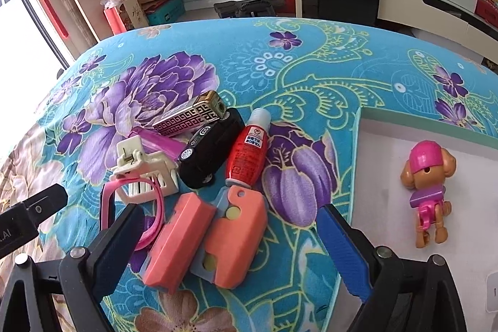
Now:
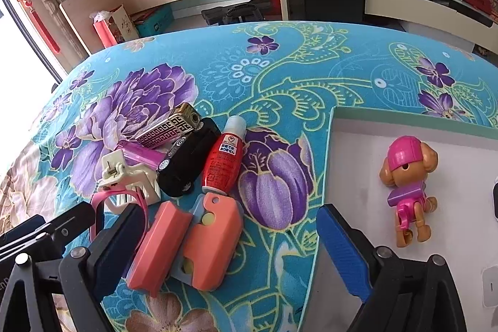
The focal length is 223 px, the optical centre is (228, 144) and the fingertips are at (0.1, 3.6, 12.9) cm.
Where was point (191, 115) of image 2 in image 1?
[218, 104]
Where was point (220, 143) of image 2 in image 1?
[246, 135]
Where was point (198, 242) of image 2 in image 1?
[221, 237]
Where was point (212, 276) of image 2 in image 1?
[236, 272]
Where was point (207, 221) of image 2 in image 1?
[232, 215]
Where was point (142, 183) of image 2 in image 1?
[160, 173]
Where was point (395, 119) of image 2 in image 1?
[416, 124]
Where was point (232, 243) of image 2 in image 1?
[257, 239]
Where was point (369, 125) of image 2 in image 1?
[392, 127]
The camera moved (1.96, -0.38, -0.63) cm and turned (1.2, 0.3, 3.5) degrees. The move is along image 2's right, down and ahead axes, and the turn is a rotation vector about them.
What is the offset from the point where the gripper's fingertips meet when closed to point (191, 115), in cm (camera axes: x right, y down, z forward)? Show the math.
Same point in image 1: (218, 104)
Lens distortion: small
Without the rotation = (218, 104) rotated by (-1.2, -0.3, -3.5) degrees = (215, 110)
Disparity in x = 215 − 191 = 24 px
Pixels from centre = 215 − 228 = -13 px
Depth = (focal length × move right − pixels from centre × move ahead) ÷ disparity = (223 × 1.96 − (-13) × (-0.63)) ÷ 24 = (437.08 − 8.19) ÷ 24 = 428.89 ÷ 24 = 17.9 cm
Right of the camera = (x − centre x) × depth ÷ focal length = (191 − 228) × 17.9 ÷ 223 = -3.0 cm
Down from the camera = (y − centre y) × depth ÷ focal length = (115 − 144) × 17.9 ÷ 223 = -2.3 cm
From the fingertips = (right, down, depth) − fingertips = (-3.0, -2.3, 17.9) − (0.1, 3.6, 12.9) = (-3.1, -5.9, 5.0) cm
If I closed now, would that point be between the fingertips? no
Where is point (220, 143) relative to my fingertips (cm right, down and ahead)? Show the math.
Same point in image 1: (246, 135)
Lens distortion: small
Without the rotation = (246, 135) rotated by (-1.2, -0.3, -3.5) degrees = (244, 139)
Disparity in x = 244 − 220 = 24 px
Pixels from centre = 244 − 228 = 16 px
Depth = (focal length × move right − pixels from centre × move ahead) ÷ disparity = (223 × 1.96 − 16 × (-0.63)) ÷ 24 = (437.08 − (-10.08)) ÷ 24 = 447.16 ÷ 24 = 18.6 cm
Right of the camera = (x − centre x) × depth ÷ focal length = (220 − 228) × 18.6 ÷ 223 = -0.7 cm
Down from the camera = (y − centre y) × depth ÷ focal length = (143 − 144) × 18.6 ÷ 223 = -0.1 cm
From the fingertips = (right, down, depth) − fingertips = (-0.7, -0.1, 18.6) − (0.1, 3.6, 12.9) = (-0.8, -3.7, 5.7) cm
If I closed now, would that point be between the fingertips? no
